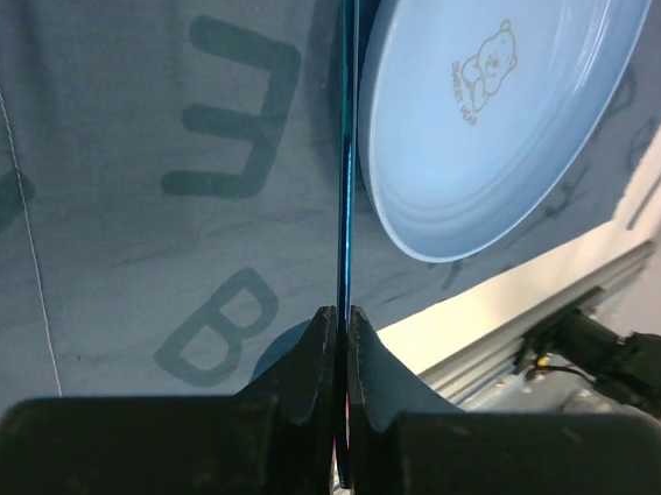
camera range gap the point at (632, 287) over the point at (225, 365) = 58.5 centimetres.
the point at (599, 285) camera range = 64.4 centimetres.
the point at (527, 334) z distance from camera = 52.5 centimetres.
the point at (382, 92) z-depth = 18.8 centimetres.
